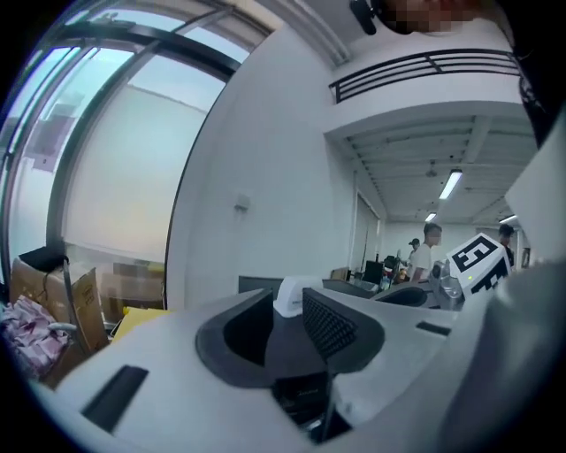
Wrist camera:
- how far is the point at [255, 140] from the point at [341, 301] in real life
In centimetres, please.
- 104.8 cm
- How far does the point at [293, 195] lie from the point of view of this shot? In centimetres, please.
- 113.7 cm
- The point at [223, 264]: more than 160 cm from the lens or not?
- No
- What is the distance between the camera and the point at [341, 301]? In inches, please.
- 2.8 in
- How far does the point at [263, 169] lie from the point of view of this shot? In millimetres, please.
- 921 mm
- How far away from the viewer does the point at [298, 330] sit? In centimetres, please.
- 27.0 cm
